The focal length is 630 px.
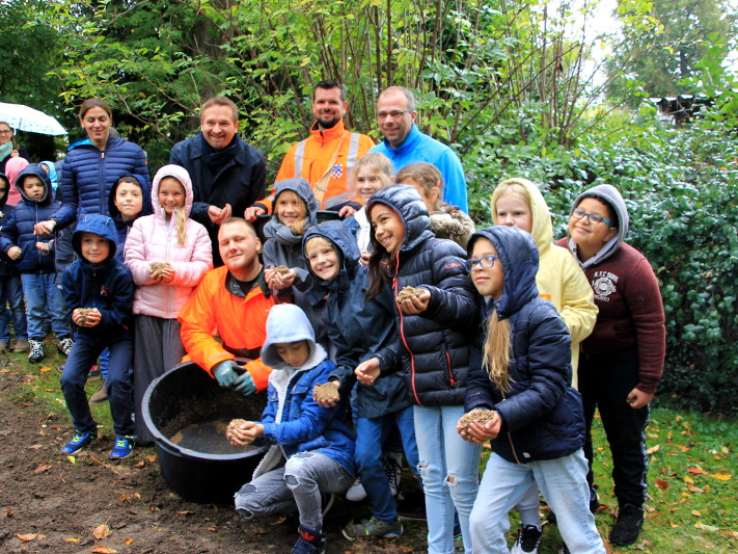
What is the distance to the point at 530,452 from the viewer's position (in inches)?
104

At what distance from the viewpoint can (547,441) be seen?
261 centimetres

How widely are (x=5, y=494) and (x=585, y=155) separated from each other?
5234 millimetres

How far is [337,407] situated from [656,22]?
19.3ft

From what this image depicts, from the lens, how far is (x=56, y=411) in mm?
5303

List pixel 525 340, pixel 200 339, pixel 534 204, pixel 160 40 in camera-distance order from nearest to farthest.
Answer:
pixel 525 340, pixel 534 204, pixel 200 339, pixel 160 40

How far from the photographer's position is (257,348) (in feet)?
13.9

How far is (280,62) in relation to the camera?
562cm

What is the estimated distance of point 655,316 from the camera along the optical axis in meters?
3.21

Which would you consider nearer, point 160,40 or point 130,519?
point 130,519

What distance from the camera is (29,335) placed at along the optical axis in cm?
663

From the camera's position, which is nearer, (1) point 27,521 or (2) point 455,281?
(2) point 455,281

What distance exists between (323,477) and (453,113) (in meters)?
3.69

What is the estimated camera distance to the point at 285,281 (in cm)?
388

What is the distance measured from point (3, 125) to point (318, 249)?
23.7 ft

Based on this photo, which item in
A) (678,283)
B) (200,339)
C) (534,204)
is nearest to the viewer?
(534,204)

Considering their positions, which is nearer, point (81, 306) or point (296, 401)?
point (296, 401)

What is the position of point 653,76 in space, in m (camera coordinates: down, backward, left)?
(-11.61, -36.09, -16.48)

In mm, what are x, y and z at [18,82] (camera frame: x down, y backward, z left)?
(-5537, -18232, 10004)

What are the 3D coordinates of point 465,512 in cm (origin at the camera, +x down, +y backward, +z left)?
(114, -304, -47)

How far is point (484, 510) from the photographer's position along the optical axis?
271cm

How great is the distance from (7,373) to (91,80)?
3030 millimetres

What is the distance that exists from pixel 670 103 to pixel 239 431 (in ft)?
29.8
